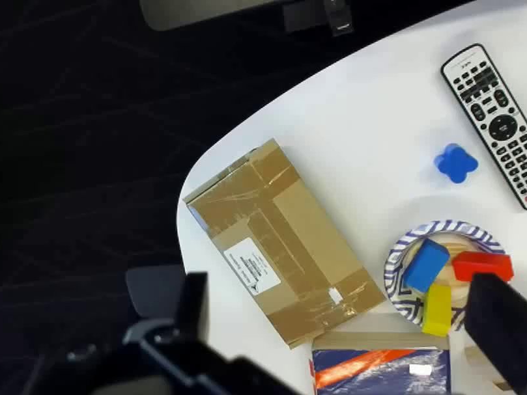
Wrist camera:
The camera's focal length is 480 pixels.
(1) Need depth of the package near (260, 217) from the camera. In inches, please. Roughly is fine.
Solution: 24 in
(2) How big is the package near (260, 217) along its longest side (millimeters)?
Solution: 257 mm
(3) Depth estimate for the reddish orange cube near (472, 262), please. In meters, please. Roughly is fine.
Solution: 0.59 m
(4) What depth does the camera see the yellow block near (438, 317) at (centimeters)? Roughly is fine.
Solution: 60 cm
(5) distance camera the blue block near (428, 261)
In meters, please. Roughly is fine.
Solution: 0.60 m
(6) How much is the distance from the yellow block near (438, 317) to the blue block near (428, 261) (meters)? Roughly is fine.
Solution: 0.07 m
